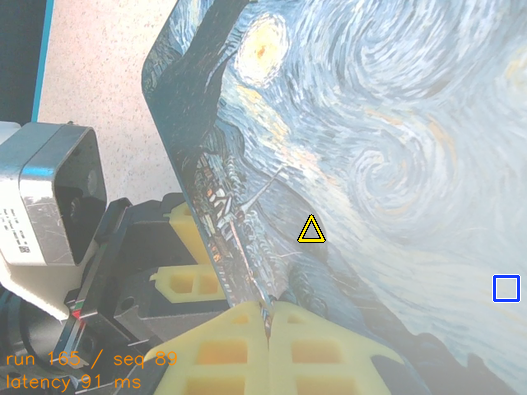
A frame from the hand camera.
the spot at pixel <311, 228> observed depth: 89 millimetres
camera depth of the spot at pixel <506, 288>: 60 millimetres
